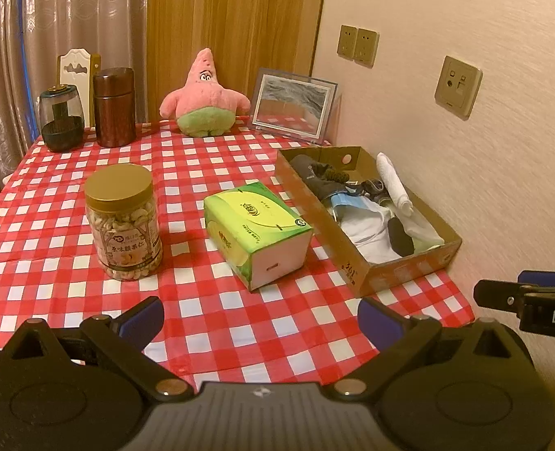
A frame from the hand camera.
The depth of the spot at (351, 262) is 412 millimetres.
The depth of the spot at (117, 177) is 349 millimetres.
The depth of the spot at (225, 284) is 406 millimetres.
